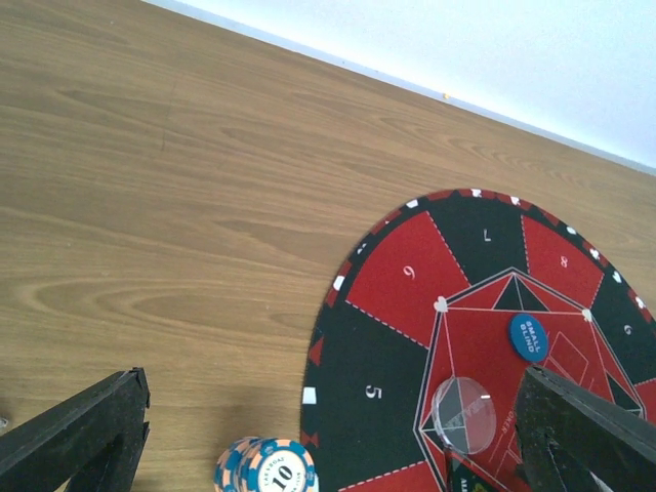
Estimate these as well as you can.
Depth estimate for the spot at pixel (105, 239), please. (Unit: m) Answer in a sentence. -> The estimated depth of the spot at pixel (105, 239) from the camera is 0.285 m.
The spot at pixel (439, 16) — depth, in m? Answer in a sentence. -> Seen from the camera, the spot at pixel (439, 16) lies at a depth of 0.428 m.
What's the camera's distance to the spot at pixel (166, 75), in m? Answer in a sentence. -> The spot at pixel (166, 75) has a depth from the camera of 0.356 m.
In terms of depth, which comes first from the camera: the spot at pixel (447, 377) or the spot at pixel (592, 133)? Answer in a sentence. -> Comparing the spot at pixel (447, 377) and the spot at pixel (592, 133), the smaller distance from the camera belongs to the spot at pixel (447, 377).
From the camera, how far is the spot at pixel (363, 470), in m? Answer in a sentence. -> Relative to the camera, the spot at pixel (363, 470) sits at a depth of 0.292 m.
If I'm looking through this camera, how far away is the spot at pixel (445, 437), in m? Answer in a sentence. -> In camera coordinates, the spot at pixel (445, 437) has a depth of 0.324 m.
